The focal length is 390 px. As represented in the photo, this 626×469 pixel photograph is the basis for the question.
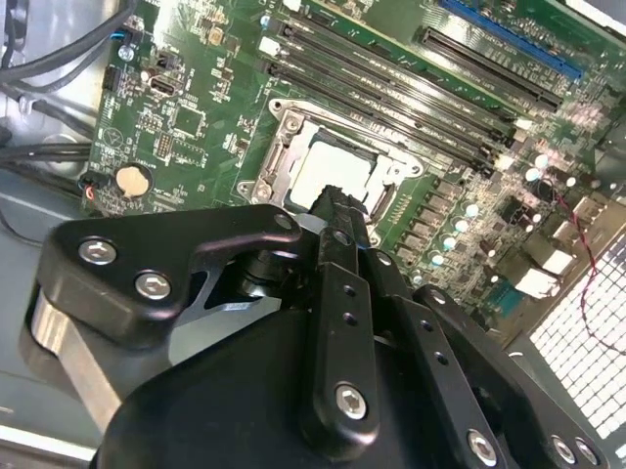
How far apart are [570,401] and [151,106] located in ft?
0.97

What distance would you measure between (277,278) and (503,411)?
6.5 centimetres

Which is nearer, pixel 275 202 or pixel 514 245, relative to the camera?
pixel 275 202

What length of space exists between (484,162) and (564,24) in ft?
0.28

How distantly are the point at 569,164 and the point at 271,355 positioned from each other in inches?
9.81

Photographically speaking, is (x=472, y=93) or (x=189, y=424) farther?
(x=472, y=93)

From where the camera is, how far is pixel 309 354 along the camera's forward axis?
72 mm

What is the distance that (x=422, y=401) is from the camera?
74 mm

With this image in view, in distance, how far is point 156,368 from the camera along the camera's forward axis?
0.221 ft

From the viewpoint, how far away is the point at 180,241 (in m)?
0.08

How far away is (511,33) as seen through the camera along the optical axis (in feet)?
0.67

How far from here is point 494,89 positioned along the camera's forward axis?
219mm

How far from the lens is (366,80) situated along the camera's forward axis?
0.715 feet

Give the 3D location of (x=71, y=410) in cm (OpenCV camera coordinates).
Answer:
(-9.4, 7.0, 15.1)

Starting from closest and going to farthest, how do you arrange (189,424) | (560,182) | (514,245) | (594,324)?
(189,424) → (594,324) → (560,182) → (514,245)

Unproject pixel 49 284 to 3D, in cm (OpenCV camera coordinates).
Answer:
(-4.6, 0.9, 6.7)

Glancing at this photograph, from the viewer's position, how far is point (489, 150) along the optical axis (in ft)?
0.75

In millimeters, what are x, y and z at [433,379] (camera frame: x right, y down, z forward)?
(24, 28, 75)

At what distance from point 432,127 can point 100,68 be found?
0.663 ft

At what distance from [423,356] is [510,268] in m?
0.21

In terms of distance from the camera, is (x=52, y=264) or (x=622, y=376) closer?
(x=52, y=264)

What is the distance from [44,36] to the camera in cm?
22.3

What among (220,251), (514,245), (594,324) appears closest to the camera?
(220,251)
